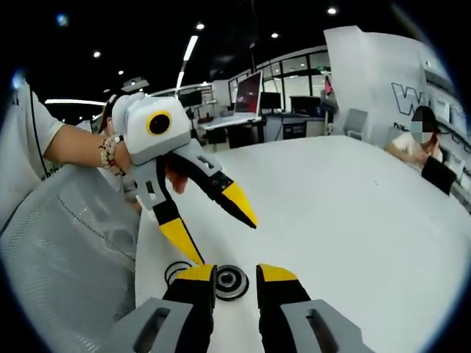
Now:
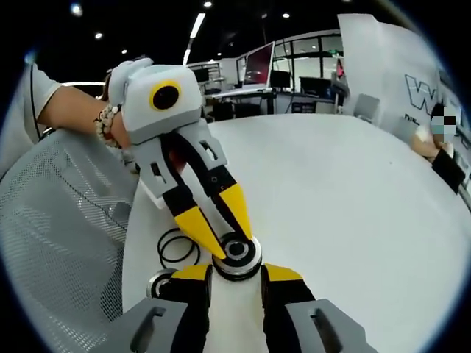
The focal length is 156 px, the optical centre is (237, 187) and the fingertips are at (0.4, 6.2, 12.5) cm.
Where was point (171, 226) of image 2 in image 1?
[175, 259]
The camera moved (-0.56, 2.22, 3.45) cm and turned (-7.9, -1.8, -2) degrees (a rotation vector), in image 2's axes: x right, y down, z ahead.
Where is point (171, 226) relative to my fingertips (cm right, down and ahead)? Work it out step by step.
Same point in image 1: (175, 259)
Lens distortion: too large to triangulate
Depth: about 17.1 cm
Right of the camera: about -7.9 cm
Down from the camera: about 4.7 cm
Offset = (right, down, depth) - fingertips = (-7.9, 4.7, 17.1) - (0.4, 6.2, 12.5) = (-8.3, -1.5, 4.6) cm
Would the fingertips close on that exact spot? no
